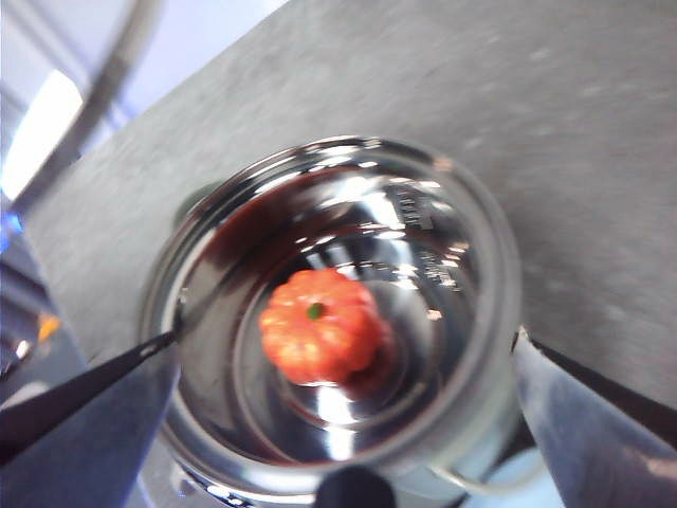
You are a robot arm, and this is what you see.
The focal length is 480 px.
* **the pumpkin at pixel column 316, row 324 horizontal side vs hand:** Left
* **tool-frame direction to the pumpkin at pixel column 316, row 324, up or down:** Down
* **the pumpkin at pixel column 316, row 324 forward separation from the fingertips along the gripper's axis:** 0.150 m
